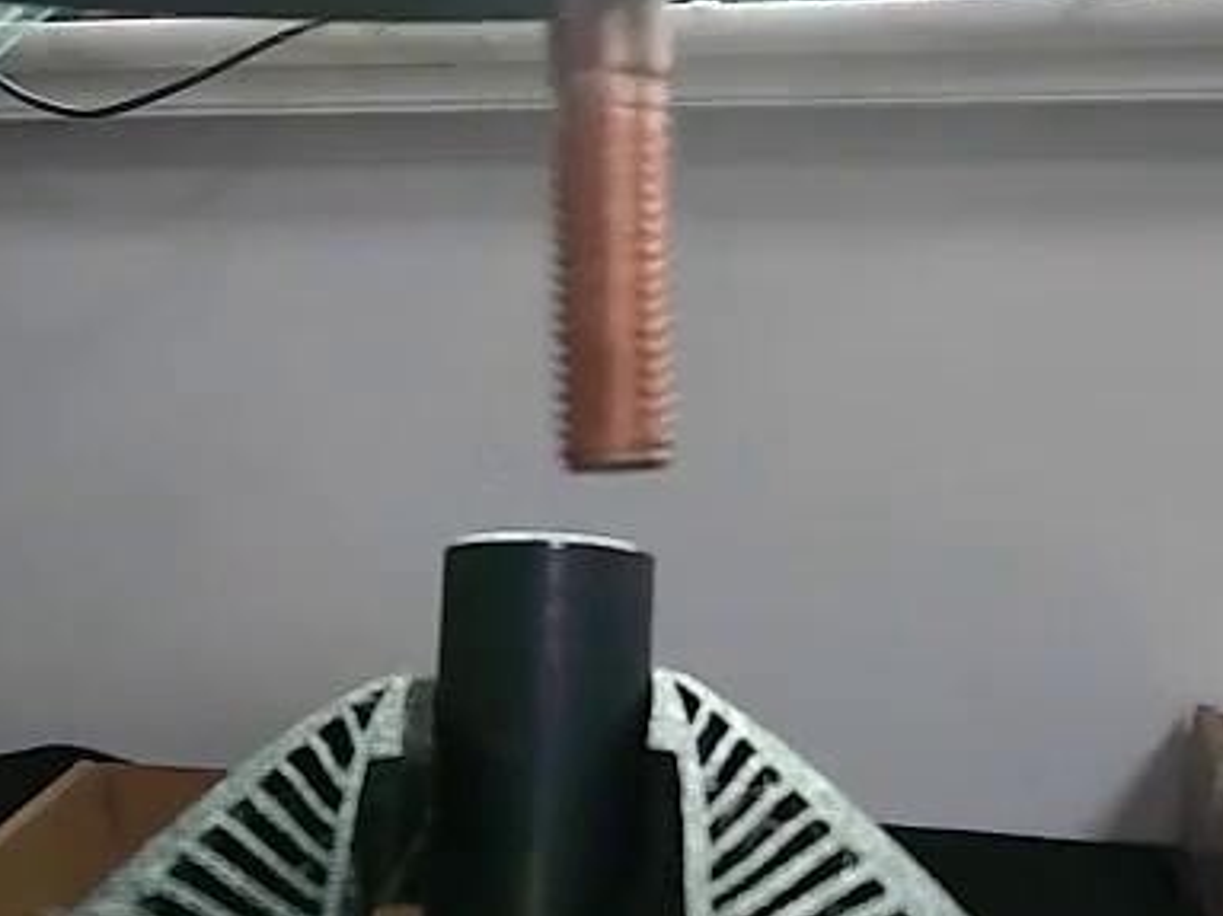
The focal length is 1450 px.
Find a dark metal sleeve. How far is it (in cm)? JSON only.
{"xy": [544, 614], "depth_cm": 12.5}
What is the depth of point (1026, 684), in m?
0.492
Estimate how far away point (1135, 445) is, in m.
0.463
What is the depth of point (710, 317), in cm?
48.5
